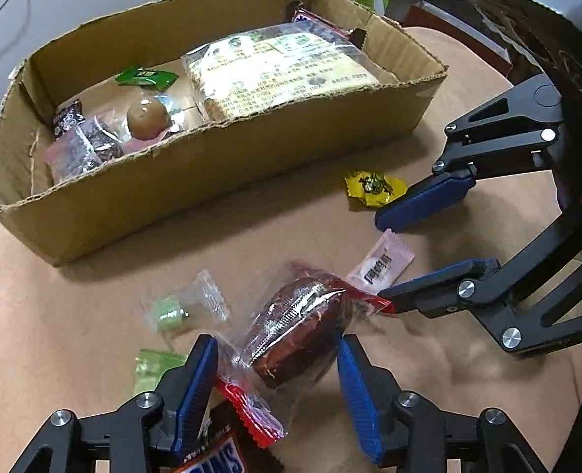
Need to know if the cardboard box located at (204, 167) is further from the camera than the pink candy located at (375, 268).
no
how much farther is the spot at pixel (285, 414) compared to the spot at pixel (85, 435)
4.5 centimetres
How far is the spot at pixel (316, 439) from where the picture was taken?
11.1 centimetres
